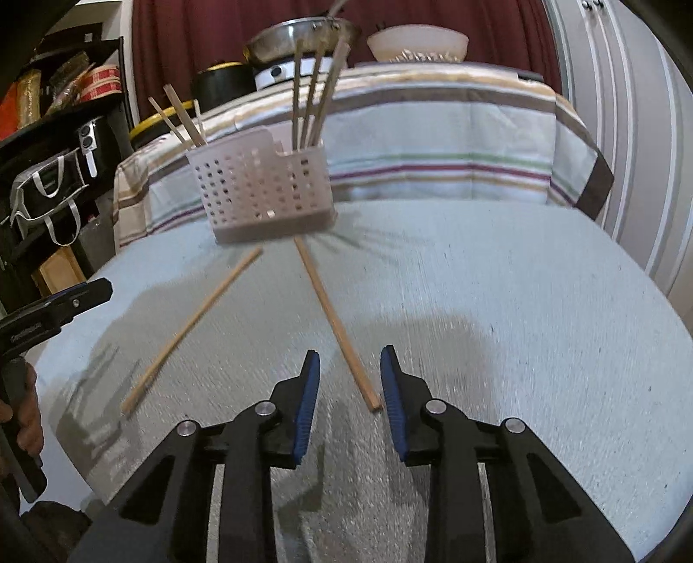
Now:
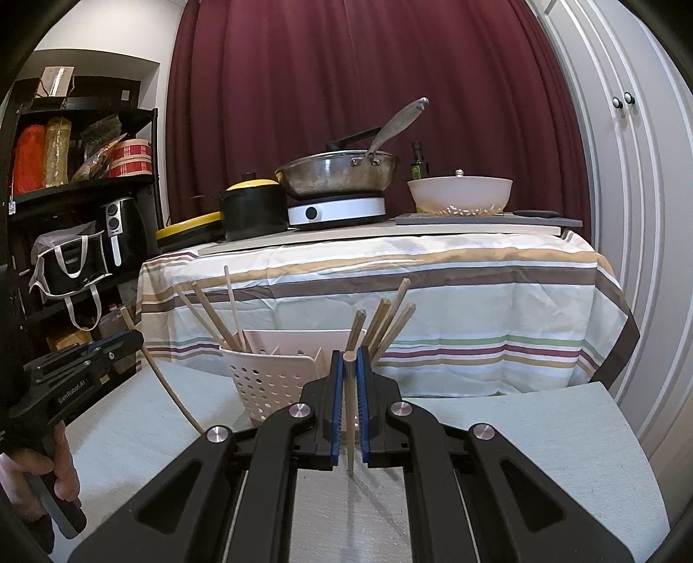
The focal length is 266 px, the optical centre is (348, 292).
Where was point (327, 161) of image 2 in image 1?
[290, 28]
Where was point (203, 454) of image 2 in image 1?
on the gripper
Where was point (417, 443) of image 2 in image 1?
on the gripper
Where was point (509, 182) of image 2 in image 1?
[465, 37]
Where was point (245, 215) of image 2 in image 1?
[214, 93]
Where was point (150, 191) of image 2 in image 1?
[121, 108]
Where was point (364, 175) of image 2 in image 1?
[325, 38]
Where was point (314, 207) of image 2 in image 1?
[279, 66]
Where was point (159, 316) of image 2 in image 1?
[136, 208]
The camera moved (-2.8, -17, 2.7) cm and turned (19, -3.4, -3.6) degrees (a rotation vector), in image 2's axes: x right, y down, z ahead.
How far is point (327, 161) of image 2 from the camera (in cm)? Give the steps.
In image 1: (290, 28)
Lens distortion: too large to triangulate
Depth ≈ 50.8 cm
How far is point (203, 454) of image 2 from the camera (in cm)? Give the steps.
In image 1: it moves with the camera, so can't triangulate
Depth ≈ 5.6 cm
